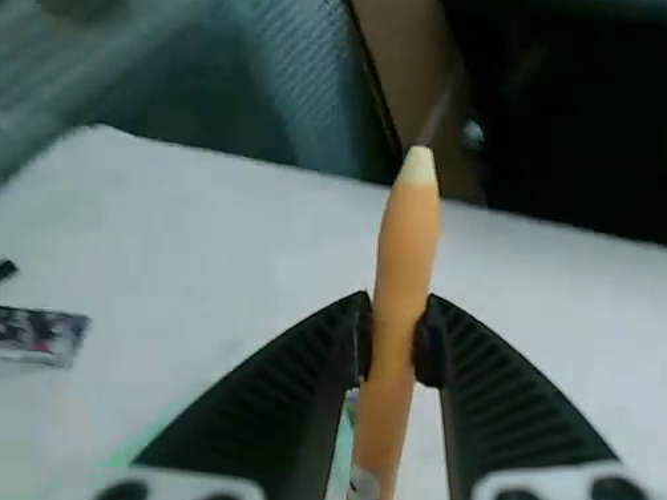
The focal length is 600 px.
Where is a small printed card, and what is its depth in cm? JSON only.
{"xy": [31, 333], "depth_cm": 47.6}
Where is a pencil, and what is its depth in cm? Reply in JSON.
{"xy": [400, 277], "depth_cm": 13.4}
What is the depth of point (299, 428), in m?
0.090
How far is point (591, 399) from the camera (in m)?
0.397
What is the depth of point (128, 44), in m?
0.807
